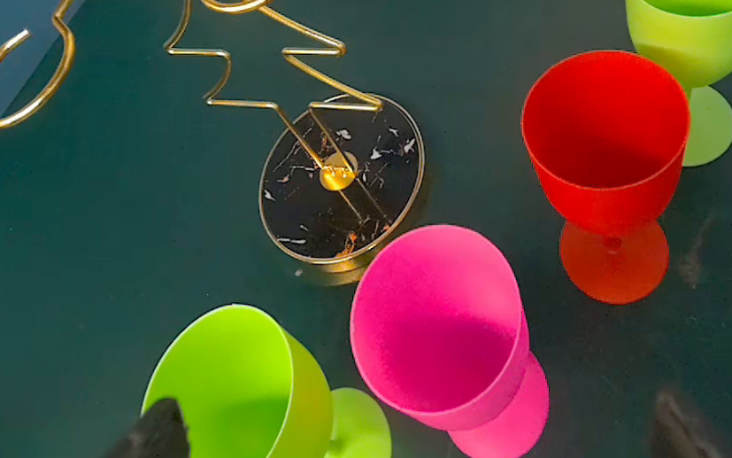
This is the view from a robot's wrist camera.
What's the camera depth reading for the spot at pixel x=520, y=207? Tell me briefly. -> Somewhere near 18.8 inches.
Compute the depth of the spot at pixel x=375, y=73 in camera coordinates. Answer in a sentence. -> The depth is 22.9 inches.
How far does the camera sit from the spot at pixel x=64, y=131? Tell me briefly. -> Depth: 28.4 inches.
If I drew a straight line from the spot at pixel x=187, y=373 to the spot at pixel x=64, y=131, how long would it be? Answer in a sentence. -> That's roughly 18.9 inches.
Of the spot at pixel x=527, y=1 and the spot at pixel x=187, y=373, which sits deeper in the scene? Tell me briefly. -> Farther: the spot at pixel x=527, y=1
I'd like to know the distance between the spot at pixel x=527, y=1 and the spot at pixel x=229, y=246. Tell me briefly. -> 14.0 inches
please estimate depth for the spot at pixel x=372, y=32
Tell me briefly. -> Somewhere near 23.8 inches.
